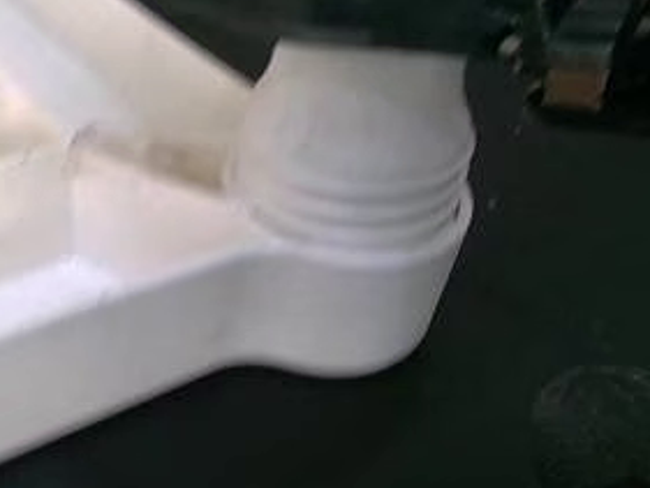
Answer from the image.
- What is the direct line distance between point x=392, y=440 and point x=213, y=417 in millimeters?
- About 42 millimeters
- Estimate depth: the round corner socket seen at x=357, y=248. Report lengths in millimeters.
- About 197 millimeters
